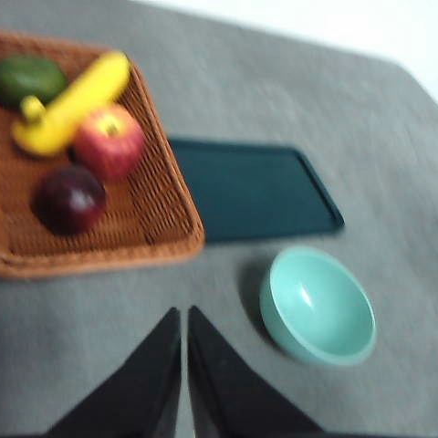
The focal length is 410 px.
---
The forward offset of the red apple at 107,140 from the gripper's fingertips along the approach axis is 29 cm.
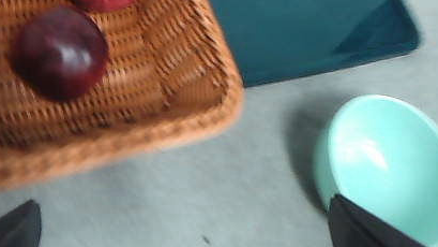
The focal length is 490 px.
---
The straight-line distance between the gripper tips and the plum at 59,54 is 20 cm.
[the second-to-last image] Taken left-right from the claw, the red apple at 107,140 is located 7 cm left.
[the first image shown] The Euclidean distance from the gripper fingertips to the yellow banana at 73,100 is 36 cm.
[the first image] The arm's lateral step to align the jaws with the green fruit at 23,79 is 16 cm left.
